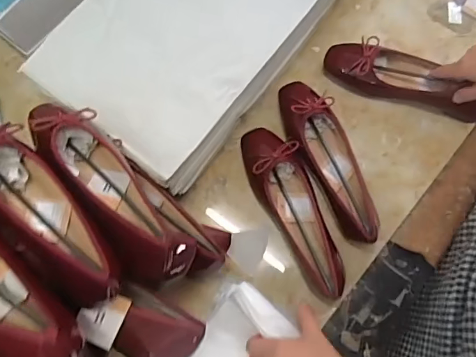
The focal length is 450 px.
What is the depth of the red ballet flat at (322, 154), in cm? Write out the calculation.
Edges: (293, 82), (362, 243)
Real size: about 25.5 cm
Apparent size = sqrt((362 - 293)^2 + (243 - 82)^2) = 175 px
Depth = focal length * real size / apparent size = 450 * 25.5 / 175 = 65.6 cm
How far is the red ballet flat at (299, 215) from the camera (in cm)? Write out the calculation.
Edges: (255, 128), (336, 301)
Real size: about 27.3 cm
Apparent size = sqrt((336 - 255)^2 + (301 - 128)^2) = 191 px
Depth = focal length * real size / apparent size = 450 * 27.3 / 191 = 64.3 cm
